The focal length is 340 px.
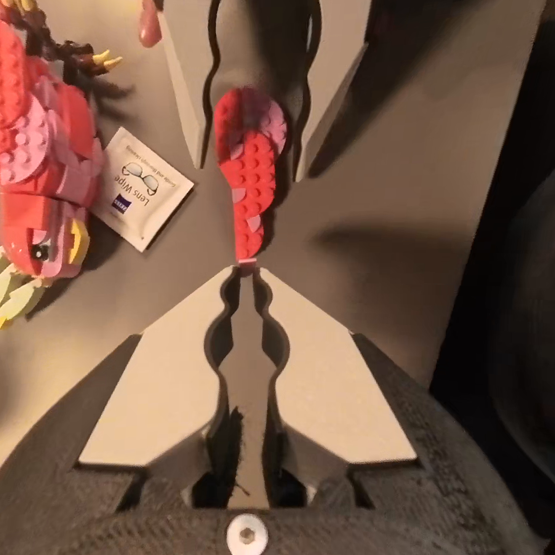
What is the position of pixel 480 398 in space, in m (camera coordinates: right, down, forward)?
(0.178, 0.110, 0.307)

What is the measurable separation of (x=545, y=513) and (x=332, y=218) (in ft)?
1.09

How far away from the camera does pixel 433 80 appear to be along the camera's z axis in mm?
211

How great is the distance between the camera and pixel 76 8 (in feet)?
0.66

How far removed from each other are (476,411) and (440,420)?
292 mm

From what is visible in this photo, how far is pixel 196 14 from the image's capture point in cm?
14.0

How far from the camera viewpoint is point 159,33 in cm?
19.4

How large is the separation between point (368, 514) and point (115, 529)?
39mm

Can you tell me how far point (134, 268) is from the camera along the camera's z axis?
0.650ft

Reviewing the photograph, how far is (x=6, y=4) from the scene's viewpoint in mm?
150

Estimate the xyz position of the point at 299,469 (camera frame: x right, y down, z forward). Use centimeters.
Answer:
(0.4, 4.1, 6.9)

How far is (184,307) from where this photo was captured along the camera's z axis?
0.10m

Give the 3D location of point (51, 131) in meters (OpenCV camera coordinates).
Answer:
(-0.108, -0.068, 0.159)

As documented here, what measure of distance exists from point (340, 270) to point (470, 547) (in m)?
0.16

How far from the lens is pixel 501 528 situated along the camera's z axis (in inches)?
2.14

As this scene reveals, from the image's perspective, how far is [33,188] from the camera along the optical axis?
16.0 cm
